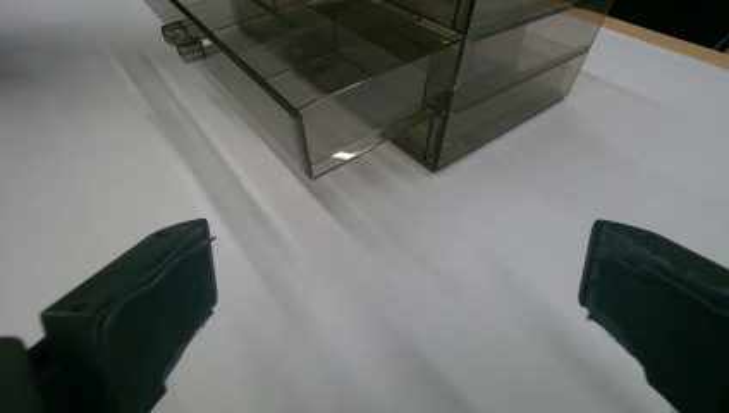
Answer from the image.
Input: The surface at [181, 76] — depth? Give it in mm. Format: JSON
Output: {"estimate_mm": 261}
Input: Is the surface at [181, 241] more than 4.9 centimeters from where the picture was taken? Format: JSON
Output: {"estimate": true}
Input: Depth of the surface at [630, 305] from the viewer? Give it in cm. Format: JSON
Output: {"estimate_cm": 7.5}
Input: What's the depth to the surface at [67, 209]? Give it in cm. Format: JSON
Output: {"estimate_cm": 17.2}
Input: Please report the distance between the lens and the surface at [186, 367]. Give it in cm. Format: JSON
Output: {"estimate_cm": 12.5}
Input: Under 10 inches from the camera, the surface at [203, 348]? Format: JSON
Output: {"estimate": true}
